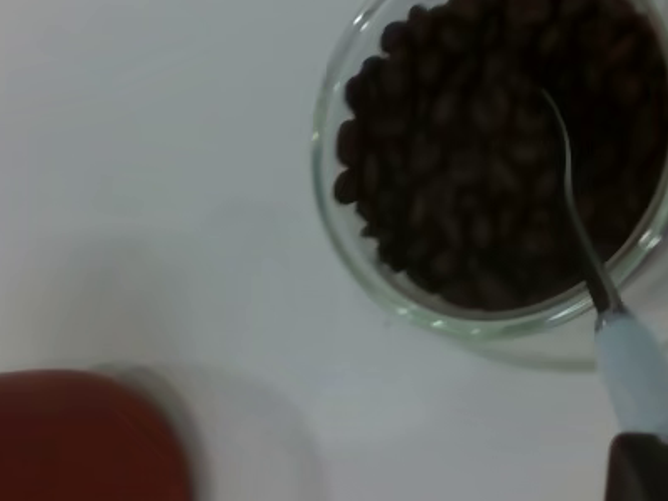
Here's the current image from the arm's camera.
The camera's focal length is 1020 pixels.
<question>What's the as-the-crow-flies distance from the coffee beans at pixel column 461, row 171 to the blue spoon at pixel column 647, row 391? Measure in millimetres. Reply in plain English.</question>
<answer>Looks like 59 millimeters.</answer>
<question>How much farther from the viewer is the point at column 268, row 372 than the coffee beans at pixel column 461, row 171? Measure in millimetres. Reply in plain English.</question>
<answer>114 millimeters farther.</answer>
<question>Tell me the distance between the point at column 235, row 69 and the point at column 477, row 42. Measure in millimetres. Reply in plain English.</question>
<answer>Roughly 152 millimeters.</answer>
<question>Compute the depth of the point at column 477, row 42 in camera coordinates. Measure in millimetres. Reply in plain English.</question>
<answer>About 222 millimeters from the camera.</answer>
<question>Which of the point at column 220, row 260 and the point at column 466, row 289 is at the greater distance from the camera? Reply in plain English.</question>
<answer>The point at column 220, row 260, it's more distant.</answer>
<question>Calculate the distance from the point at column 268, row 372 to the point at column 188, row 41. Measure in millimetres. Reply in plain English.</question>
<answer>About 127 millimeters, straight-line.</answer>
